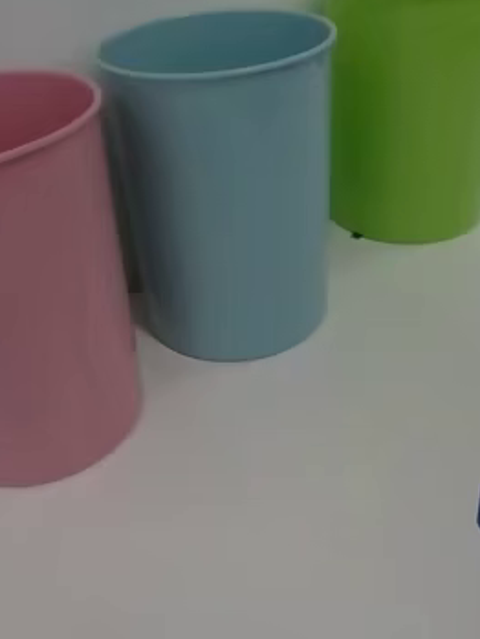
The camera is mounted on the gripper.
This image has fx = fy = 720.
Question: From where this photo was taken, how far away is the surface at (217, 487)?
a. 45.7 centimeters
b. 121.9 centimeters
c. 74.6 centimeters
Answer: a. 45.7 centimeters

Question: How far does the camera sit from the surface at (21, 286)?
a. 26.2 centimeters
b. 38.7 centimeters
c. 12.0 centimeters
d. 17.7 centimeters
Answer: b. 38.7 centimeters

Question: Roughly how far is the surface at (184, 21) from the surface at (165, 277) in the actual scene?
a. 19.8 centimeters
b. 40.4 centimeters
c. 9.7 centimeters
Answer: a. 19.8 centimeters

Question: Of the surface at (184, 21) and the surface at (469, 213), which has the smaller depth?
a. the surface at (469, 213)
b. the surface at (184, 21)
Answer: b. the surface at (184, 21)

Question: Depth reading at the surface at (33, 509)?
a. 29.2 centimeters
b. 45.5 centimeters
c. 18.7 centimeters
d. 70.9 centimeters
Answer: b. 45.5 centimeters

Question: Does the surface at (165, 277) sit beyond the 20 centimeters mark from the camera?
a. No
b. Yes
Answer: b. Yes

